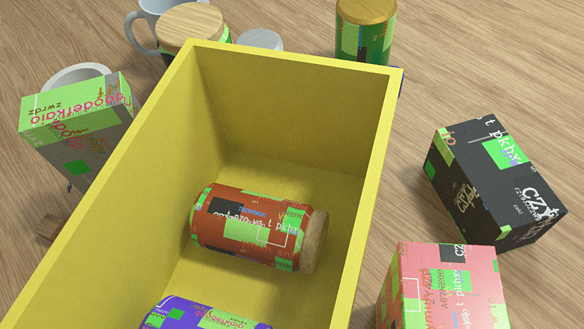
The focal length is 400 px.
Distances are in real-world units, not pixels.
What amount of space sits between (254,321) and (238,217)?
94 mm

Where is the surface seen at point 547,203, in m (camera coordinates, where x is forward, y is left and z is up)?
(0.355, -0.229, -0.035)

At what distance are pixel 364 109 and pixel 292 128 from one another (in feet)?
0.29

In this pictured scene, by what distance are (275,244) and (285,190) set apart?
4.31 inches

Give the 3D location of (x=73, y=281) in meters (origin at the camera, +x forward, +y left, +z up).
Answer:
(0.279, 0.154, -0.082)

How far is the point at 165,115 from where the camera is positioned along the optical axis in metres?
0.35

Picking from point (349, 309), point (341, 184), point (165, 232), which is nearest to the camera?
point (349, 309)

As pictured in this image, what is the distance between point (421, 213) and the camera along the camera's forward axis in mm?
440

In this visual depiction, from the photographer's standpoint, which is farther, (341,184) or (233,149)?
(233,149)

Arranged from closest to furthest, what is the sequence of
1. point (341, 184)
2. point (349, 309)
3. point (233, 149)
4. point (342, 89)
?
point (349, 309) < point (342, 89) < point (341, 184) < point (233, 149)

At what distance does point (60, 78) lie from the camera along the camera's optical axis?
0.54 metres

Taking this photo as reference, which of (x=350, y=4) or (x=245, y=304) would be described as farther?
(x=350, y=4)

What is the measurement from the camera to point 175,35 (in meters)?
0.45

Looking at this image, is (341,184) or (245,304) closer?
(245,304)

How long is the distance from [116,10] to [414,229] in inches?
24.47

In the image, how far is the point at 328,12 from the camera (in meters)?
0.65

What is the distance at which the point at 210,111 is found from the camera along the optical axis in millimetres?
430

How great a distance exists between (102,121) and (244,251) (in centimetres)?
17.2

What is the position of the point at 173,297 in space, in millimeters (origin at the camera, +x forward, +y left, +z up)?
(355, 106, -119)

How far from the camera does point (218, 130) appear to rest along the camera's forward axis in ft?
1.50

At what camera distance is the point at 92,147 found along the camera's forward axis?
1.186 feet

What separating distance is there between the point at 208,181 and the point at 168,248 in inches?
3.66

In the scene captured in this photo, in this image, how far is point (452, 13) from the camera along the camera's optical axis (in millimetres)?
622
